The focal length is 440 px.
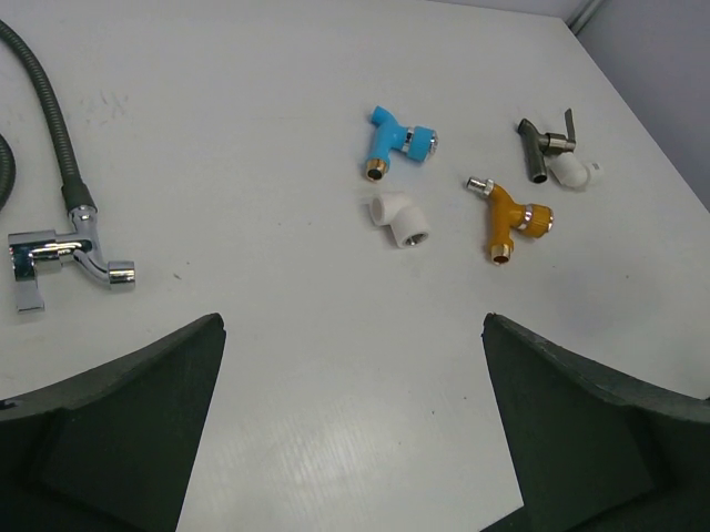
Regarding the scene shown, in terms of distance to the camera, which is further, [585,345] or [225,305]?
[585,345]

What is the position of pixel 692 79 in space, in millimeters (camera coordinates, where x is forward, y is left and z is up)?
(730, -568, 328)

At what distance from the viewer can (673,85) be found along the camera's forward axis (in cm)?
75.5

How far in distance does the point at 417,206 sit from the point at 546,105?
15.37 inches

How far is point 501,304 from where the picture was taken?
463mm

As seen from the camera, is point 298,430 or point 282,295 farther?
point 282,295

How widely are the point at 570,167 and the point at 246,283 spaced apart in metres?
0.459

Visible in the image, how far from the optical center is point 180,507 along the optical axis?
11.7cm

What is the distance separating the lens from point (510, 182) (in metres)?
0.566

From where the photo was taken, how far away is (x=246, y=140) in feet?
1.489

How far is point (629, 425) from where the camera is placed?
2.79 inches

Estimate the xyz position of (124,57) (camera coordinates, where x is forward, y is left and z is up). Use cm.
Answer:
(45.2, 24.4, 22.7)

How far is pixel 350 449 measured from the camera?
34.4cm

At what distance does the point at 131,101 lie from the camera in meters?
0.429

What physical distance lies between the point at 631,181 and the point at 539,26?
0.362 metres

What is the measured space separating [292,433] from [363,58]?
486 mm

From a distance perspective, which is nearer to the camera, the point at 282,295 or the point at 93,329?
the point at 93,329
